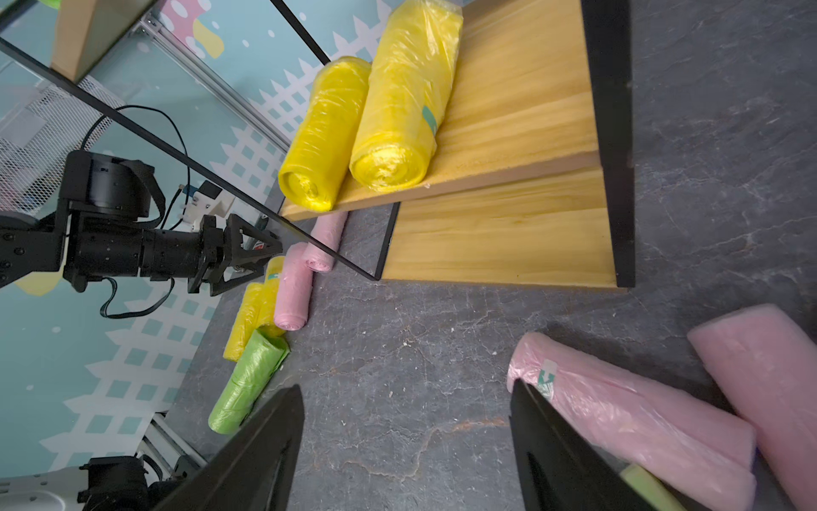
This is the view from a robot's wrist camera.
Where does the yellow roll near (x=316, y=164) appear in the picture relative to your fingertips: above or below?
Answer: Above
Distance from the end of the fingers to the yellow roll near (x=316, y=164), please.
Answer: 17.5 centimeters
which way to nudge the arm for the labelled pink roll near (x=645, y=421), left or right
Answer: Right
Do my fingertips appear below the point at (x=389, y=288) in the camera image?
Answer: Yes
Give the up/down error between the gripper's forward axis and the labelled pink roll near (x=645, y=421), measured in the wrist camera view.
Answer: 8.0 centimeters down
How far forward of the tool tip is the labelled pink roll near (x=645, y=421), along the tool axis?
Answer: 5.2 centimeters
